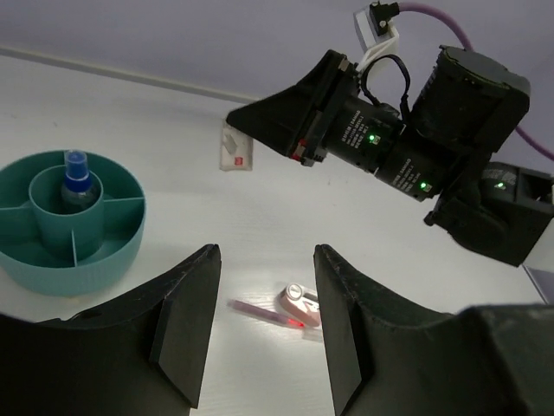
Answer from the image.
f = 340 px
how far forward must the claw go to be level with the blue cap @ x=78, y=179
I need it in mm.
140 mm

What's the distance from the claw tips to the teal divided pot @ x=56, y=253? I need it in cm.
32 cm

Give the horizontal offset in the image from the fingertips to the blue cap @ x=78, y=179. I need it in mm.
left by 181 mm

